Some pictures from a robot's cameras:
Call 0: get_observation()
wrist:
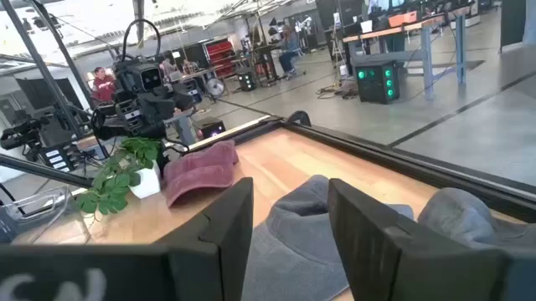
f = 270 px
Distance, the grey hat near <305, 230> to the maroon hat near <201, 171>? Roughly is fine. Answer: I get 0.3 m.
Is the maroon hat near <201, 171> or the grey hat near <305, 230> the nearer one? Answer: Looks like the grey hat.
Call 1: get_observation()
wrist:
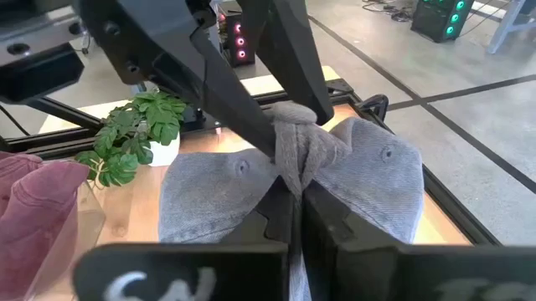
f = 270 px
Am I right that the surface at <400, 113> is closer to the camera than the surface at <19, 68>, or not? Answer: No.
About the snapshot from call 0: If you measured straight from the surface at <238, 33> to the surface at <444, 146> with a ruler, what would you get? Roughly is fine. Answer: They're about 3.9 m apart.
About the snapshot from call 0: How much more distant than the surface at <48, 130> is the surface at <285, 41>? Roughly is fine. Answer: Something like 3.1 m.
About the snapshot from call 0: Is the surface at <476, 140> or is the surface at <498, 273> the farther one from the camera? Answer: It would be the surface at <476, 140>.
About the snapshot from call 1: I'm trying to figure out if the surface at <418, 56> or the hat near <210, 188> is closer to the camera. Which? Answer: It's the hat near <210, 188>.
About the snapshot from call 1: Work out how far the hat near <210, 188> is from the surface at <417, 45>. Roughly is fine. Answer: About 4.0 m.
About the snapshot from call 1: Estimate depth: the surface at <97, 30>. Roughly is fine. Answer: Roughly 0.1 m from the viewpoint.
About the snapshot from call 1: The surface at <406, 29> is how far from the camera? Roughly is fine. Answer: Around 3.7 m.
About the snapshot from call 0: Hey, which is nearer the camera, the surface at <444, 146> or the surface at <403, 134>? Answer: The surface at <444, 146>.
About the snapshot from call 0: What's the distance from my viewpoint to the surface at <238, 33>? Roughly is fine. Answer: It's about 4.9 m away.
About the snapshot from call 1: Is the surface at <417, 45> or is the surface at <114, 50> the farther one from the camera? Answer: Probably the surface at <417, 45>.
